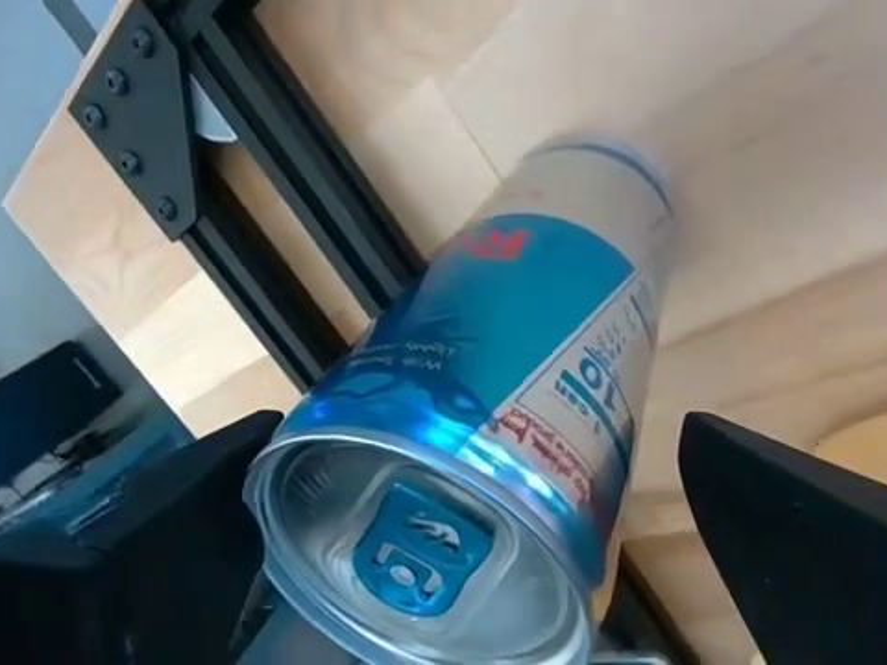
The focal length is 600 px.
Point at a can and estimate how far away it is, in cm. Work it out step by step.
Pixel: (394, 477)
Endpoints: (331, 369), (635, 433)
Apparent span = sqrt((635 - 331)^2 + (433 - 369)^2) = 311 px
True span: about 5.1 cm
Distance from the camera = focal length * true span / apparent span = 600 * 5.1 / 311 = 9.8 cm
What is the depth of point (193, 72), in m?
0.193
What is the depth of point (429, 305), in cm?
10.1
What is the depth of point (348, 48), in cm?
18.5
